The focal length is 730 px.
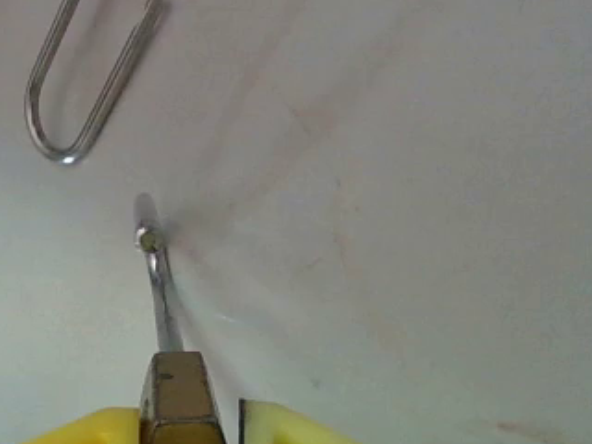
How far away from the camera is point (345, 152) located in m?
0.126

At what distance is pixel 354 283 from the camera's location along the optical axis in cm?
12.2

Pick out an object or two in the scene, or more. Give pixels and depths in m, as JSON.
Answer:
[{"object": "key", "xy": [158, 283], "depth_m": 0.153}]

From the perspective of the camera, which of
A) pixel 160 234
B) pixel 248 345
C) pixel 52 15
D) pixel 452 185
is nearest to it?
pixel 452 185

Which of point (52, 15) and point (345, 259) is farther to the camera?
point (52, 15)

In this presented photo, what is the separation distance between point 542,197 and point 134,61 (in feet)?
0.344

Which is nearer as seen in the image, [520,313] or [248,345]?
[520,313]

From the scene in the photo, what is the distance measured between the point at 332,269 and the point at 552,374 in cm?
3.9

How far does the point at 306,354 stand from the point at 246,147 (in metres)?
0.042

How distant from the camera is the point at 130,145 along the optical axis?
0.558 feet

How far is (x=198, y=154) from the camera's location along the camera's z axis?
0.152 metres

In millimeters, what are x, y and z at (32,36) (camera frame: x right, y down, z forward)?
(-81, -57, 213)

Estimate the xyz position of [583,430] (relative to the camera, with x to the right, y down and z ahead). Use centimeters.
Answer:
(3.5, 2.5, 9.6)

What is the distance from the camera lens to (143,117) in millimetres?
167

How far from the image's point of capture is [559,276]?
0.100 m

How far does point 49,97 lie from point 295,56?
0.096 metres

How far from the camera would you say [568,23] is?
102 millimetres

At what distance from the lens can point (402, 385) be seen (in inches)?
4.49
